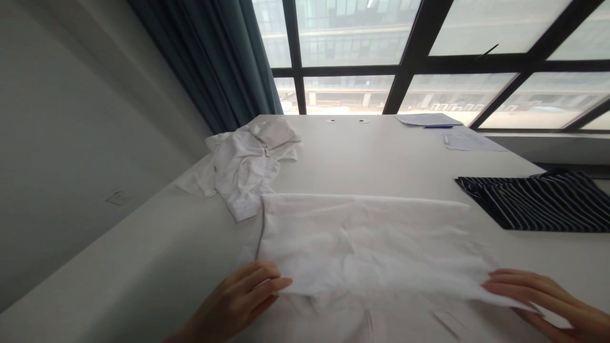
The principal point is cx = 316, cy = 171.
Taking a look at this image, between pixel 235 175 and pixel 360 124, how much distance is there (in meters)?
0.733

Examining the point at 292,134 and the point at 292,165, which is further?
the point at 292,134

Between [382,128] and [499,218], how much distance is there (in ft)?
2.109

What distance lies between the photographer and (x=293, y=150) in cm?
61.1

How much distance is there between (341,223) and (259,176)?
0.300m

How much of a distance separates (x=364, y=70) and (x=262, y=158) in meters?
1.256

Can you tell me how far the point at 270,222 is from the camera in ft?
1.100

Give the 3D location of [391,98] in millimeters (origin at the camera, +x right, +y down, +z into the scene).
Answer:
(606, -789, 1212)

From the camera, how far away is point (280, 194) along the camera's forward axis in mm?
409

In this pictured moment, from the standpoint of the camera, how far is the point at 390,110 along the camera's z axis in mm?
1289

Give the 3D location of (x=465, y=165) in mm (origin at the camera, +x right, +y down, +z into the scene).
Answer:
(501, -24, 501)

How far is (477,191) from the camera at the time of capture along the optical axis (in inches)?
15.76

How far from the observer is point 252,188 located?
1.432 ft

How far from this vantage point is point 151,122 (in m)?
1.151

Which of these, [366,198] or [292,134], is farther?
[292,134]

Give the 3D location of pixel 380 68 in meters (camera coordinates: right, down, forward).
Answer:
(0.467, -1.008, 1.093)

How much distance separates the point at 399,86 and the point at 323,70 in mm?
606

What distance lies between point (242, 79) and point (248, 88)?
0.235 feet

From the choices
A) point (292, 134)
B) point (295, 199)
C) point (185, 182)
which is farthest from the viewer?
point (292, 134)

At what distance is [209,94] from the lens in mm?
1110

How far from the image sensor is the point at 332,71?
114.7 centimetres

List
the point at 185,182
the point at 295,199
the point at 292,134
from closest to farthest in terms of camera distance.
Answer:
the point at 295,199, the point at 185,182, the point at 292,134
